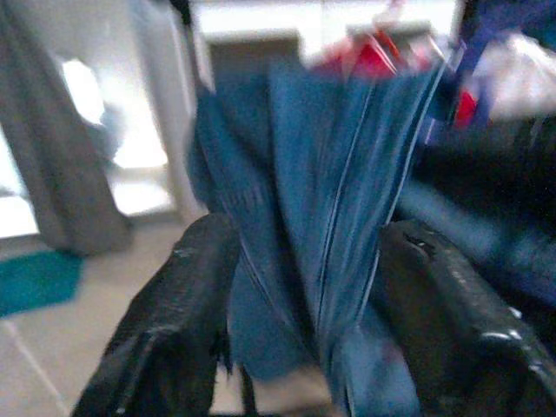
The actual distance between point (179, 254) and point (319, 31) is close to 93.3 cm.
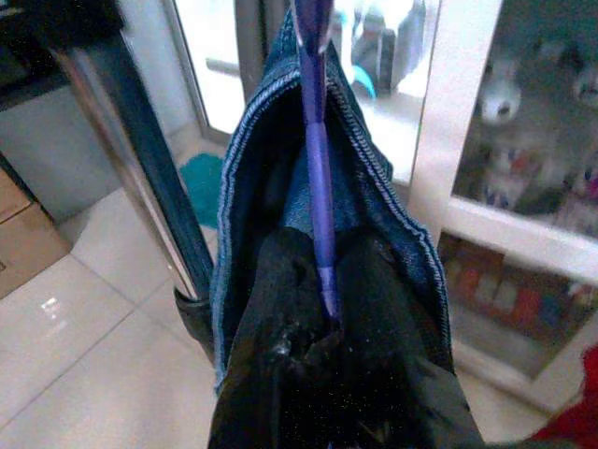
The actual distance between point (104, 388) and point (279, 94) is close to 101.7 cm.
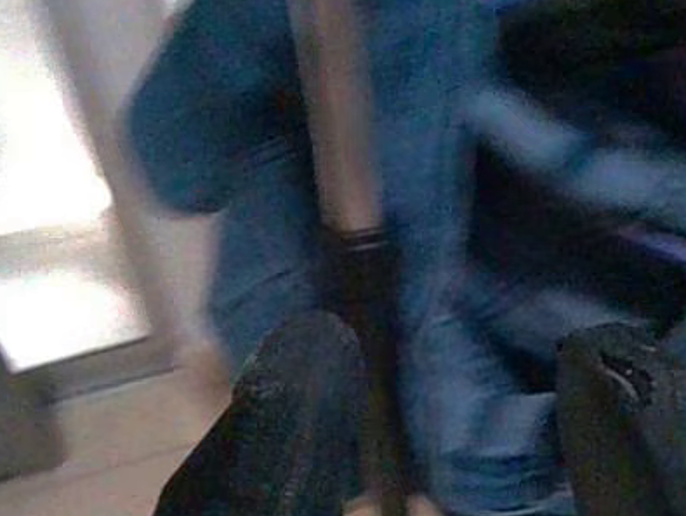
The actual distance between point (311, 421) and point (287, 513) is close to 1.0 cm.
